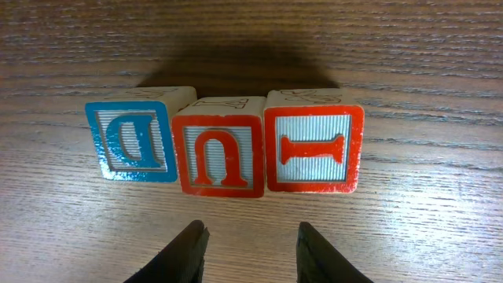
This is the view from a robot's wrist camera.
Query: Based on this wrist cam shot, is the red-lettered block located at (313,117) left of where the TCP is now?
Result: No.
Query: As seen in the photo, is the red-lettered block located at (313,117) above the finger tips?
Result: Yes.
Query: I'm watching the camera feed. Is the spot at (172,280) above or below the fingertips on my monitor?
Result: Below.
